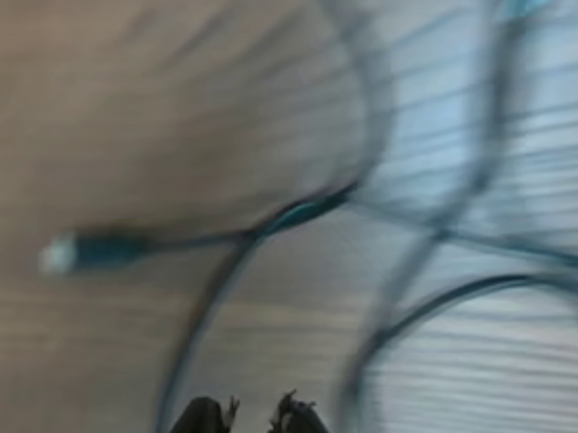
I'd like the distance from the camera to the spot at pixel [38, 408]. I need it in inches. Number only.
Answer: 12.2
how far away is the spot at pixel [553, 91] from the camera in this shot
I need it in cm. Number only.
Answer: 28.6
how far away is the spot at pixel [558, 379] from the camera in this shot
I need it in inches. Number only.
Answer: 11.7
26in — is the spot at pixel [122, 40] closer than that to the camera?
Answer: Yes.
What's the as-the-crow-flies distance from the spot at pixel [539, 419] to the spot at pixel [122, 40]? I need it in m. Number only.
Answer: 0.243
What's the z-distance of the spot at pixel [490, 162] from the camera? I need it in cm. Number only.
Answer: 29.0
